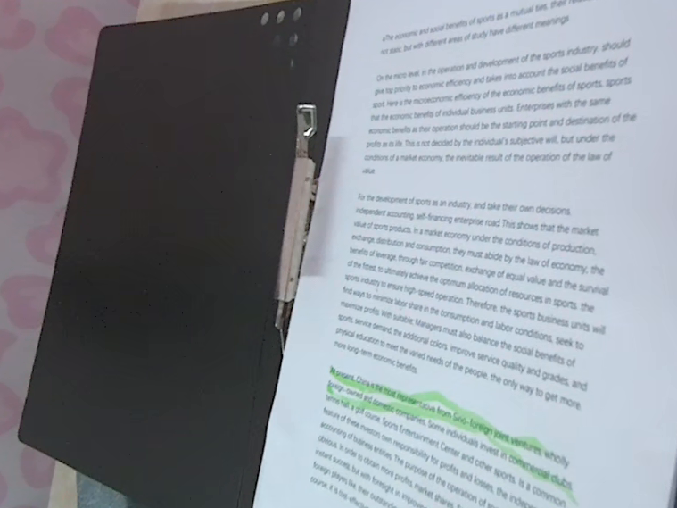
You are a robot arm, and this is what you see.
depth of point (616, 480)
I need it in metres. 0.183 metres.
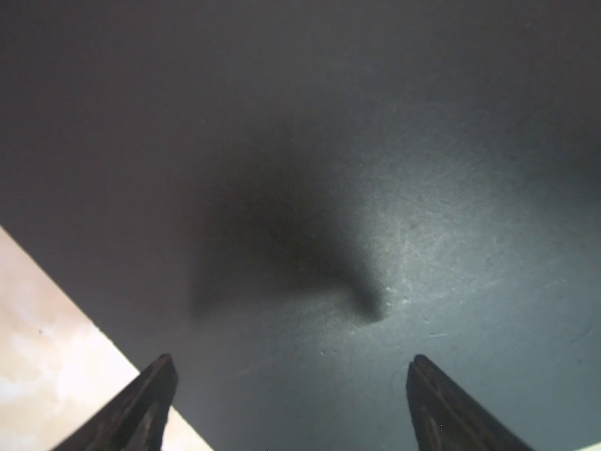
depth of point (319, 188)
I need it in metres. 0.092 metres.
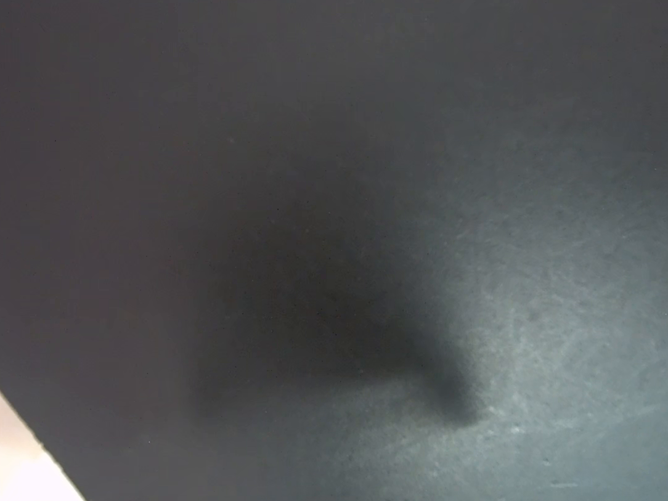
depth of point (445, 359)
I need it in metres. 0.106 metres.
